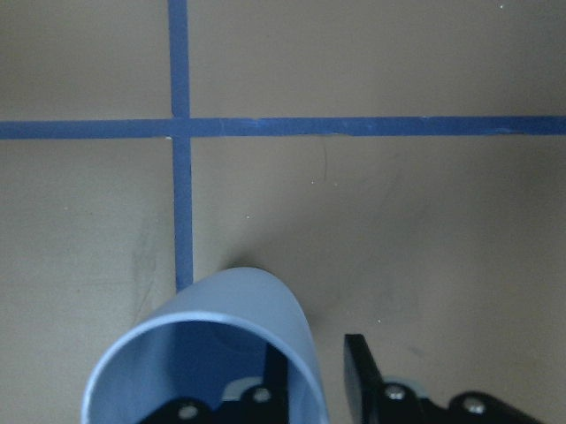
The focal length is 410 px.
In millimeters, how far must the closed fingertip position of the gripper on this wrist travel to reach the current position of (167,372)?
71

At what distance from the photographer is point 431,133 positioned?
0.708 feet

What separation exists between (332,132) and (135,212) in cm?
11.8

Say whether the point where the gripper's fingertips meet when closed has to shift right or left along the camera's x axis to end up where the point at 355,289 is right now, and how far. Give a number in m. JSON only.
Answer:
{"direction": "right", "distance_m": 0.027}

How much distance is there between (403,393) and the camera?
113 mm

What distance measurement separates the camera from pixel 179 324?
0.21 m

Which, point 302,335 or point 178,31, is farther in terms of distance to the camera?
point 178,31

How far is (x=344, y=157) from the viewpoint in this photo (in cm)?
22.0

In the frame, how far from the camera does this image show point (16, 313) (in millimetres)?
241

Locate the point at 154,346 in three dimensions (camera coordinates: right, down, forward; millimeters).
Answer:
(-57, 59, 179)

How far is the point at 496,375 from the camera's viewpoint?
230mm

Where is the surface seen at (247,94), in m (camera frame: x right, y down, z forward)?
(-0.020, -0.063, 0.219)

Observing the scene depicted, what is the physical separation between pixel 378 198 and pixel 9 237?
21.1cm

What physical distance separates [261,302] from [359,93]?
0.13 metres

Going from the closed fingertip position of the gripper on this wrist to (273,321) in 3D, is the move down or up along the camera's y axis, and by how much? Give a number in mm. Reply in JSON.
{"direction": "up", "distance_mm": 21}

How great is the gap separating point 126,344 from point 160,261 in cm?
8.5

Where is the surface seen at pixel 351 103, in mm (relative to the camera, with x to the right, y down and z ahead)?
(35, -57, 217)

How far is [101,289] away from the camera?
236 mm

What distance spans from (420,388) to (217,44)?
0.22 metres

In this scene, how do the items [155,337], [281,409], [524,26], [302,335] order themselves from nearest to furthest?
1. [281,409]
2. [302,335]
3. [155,337]
4. [524,26]

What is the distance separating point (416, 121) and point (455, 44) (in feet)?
0.14

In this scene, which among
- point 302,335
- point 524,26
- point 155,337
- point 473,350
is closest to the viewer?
point 302,335

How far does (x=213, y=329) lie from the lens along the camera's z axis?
22.8 cm

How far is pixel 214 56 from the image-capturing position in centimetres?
21.8

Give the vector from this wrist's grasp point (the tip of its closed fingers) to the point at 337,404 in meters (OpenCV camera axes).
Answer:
(0.018, 0.053, 0.076)

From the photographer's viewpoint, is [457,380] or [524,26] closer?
[524,26]

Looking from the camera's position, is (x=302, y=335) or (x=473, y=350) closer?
(x=302, y=335)
